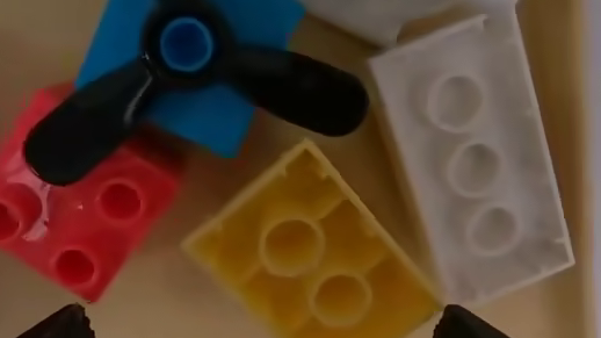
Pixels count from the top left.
Prompt: After a left-right flip of the image, is the red block located at (74, 198) to the right or left of the black propeller located at (186, 45)?
A: left
B: right
Response: B

Prompt: Shifting the red block located at (74, 198) which way, right or left in the camera view, would widen the horizontal gap between it and the black propeller located at (186, 45)?
A: left
B: right
Response: A

Prompt: If this image were a map with north pointing up, which of the black propeller located at (186, 45) or the red block located at (74, 198) would lie further north?
A: the black propeller
B: the red block
Response: A

